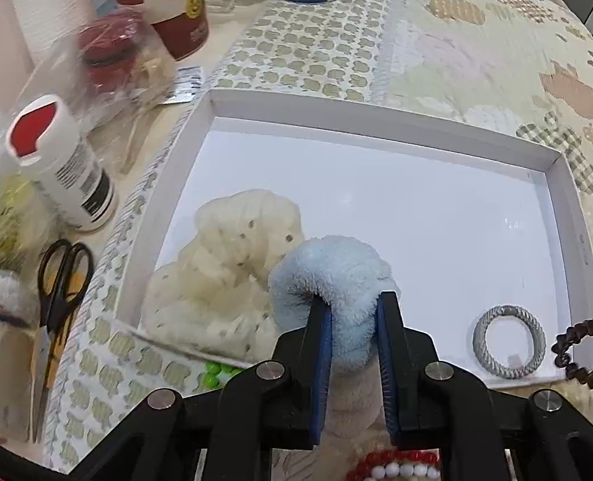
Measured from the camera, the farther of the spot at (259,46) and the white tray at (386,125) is the spot at (259,46).
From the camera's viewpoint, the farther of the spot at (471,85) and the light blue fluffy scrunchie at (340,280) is the spot at (471,85).
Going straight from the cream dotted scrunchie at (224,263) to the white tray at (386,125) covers 18.0 centimetres.
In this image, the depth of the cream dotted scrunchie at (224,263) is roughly 21.7 centimetres.
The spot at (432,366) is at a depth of 7.8 centimetres.
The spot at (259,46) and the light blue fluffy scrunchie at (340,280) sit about 35.3 centimetres from each other.
